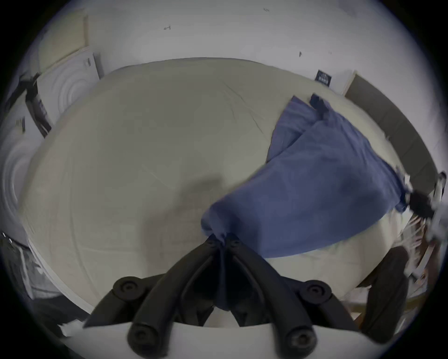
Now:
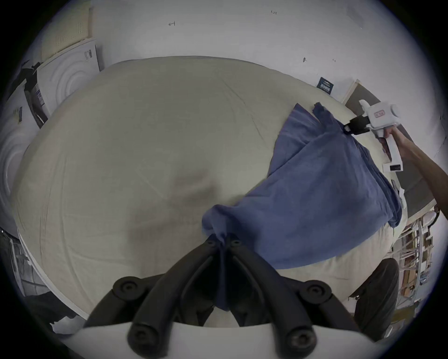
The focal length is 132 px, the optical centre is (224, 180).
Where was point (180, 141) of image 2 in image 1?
[183, 137]
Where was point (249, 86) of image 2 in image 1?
[247, 83]
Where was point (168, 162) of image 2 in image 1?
[172, 157]
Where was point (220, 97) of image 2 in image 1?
[219, 96]
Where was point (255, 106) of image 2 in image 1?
[253, 101]
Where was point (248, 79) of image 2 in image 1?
[245, 76]
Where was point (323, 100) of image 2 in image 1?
[320, 91]
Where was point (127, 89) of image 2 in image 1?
[129, 95]
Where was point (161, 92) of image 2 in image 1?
[162, 95]
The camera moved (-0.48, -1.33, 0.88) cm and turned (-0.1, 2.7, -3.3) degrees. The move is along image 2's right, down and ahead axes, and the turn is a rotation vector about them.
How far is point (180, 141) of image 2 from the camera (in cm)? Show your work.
In image 1: (183, 137)
Lens distortion: small
Corrected for the turn = (183, 137) rotated by (0.1, -2.7, 3.3) degrees = (179, 134)
Disparity in y = 134 - 141 = -7 px, too small to triangulate
Depth ≈ 17.7 cm
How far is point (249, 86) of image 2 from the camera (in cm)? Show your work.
In image 1: (247, 83)
Lens distortion: too large to triangulate
Depth ≈ 33.8 cm
